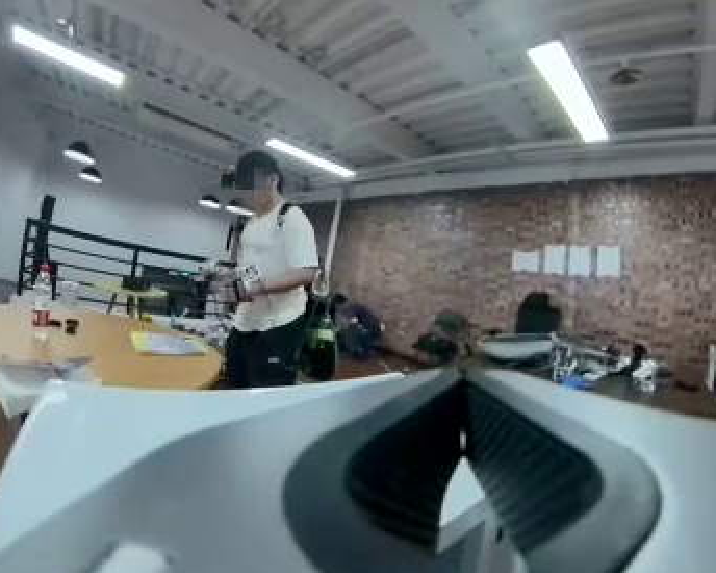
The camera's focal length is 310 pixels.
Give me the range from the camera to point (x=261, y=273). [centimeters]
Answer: 144.9
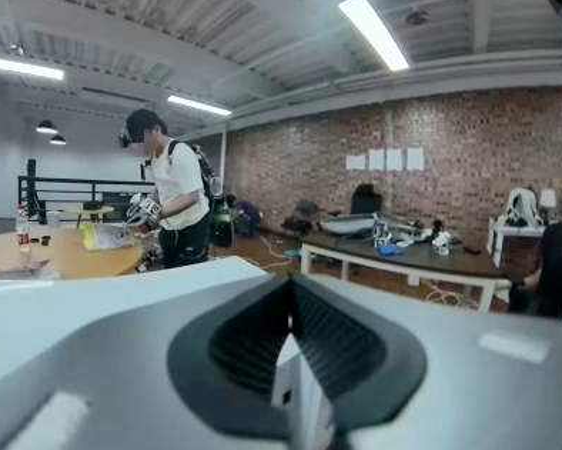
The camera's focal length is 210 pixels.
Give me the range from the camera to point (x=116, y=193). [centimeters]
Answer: 572.5
